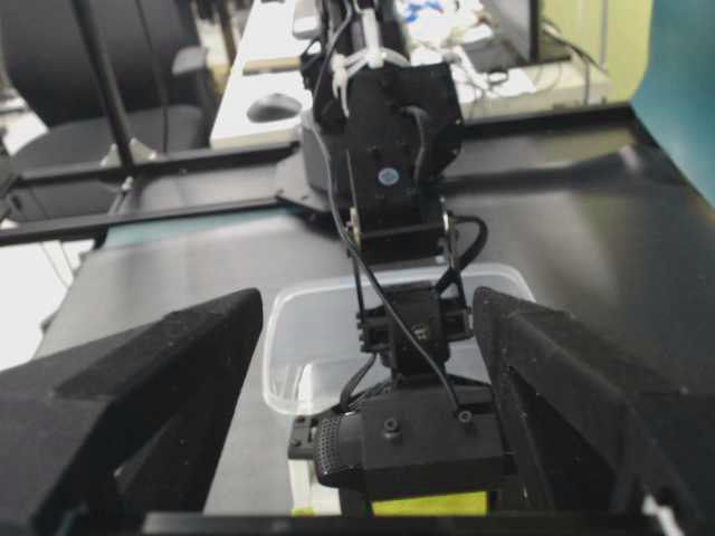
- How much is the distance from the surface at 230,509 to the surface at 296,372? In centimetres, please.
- The distance is about 12.0 centimetres.
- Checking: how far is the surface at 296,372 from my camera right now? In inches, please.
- The depth is 22.2 inches.
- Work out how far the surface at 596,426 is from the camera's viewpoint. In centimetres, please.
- 9.0 centimetres.
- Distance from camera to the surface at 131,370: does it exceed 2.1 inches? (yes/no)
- yes
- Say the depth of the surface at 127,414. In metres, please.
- Estimated at 0.090 metres.
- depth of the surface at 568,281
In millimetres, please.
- Maybe 642 millimetres.
